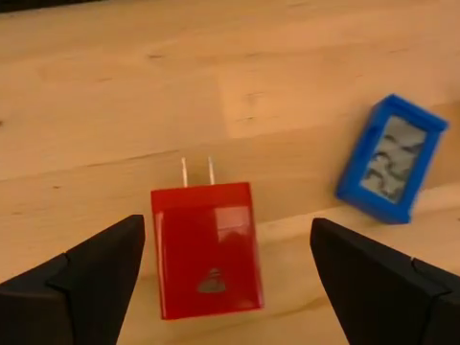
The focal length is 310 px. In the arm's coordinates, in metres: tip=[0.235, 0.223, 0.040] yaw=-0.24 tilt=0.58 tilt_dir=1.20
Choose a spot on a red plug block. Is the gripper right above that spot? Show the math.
Red plug block: pixel (206, 246)
Where the gripper would land: (218, 232)
Offset right in the picture ≈ -0.005 m
Offset up in the picture ≈ -0.006 m
Picture right, in the arm's axes = (cos(yaw), sin(yaw)) = (cos(-0.24), sin(-0.24)) = (0.971, -0.238)
Picture up, in the arm's axes = (-sin(yaw), cos(yaw)) = (0.238, 0.971)
Move = offset right · picture right + offset up · picture up = -0.005 · (0.971, -0.238) + (-0.006) · (0.238, 0.971) = (-0.006, -0.005) m
New position = tip + move = (0.235, 0.223) + (-0.006, -0.005) = (0.229, 0.218) m
Length of the move = √((-0.006)² + (-0.005)²) = 0.008 m
Lined up (within 0.02 m)? 0.008 < 0.02, so yes
